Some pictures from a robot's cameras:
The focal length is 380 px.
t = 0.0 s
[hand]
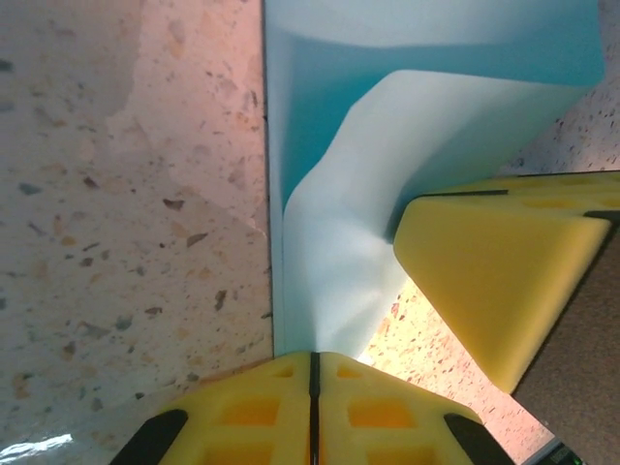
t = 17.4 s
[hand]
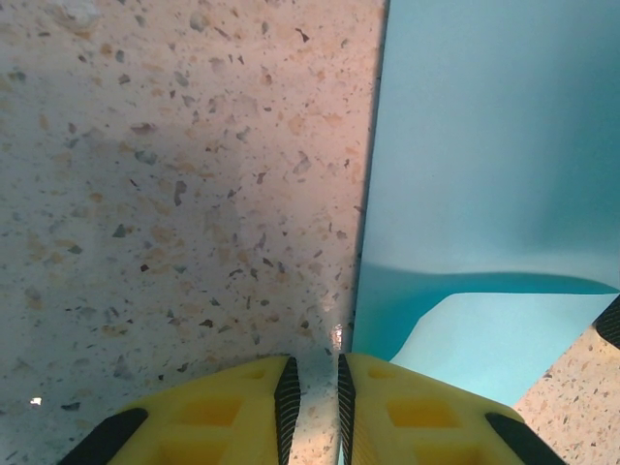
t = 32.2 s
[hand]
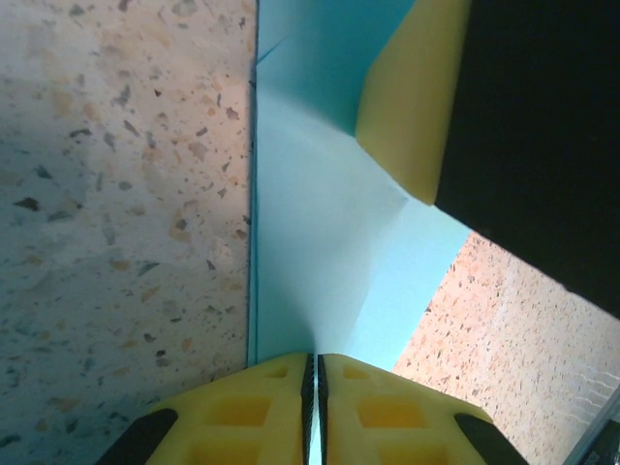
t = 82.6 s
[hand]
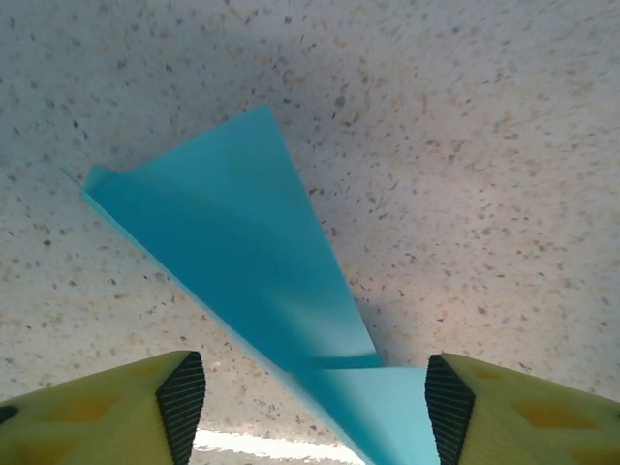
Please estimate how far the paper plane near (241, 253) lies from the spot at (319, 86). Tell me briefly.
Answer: Estimated: 7.6cm.
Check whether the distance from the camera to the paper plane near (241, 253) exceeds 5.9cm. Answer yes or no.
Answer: Yes
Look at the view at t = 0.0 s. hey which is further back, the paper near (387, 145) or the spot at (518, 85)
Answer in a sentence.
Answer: The spot at (518, 85) is more distant.
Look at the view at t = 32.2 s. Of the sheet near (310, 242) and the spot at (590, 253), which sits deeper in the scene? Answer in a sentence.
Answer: That would be the sheet near (310, 242).
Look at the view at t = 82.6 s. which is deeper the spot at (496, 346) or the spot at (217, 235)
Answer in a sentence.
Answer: The spot at (496, 346) is the more distant one.
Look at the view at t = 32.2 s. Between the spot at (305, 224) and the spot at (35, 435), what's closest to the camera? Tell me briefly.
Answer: Should be the spot at (35, 435).
